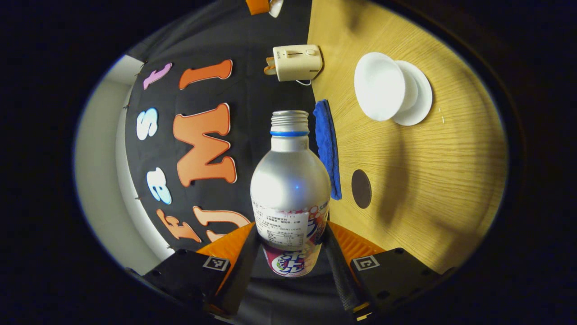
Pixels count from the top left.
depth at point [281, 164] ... 9.4 centimetres
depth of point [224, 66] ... 47.3 centimetres
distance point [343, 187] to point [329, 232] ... 33.1 centimetres
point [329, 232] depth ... 11.4 centimetres
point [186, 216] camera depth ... 57.3 centimetres
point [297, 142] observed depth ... 9.5 centimetres
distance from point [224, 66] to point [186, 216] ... 87.3 centimetres
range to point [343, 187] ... 41.7 centimetres
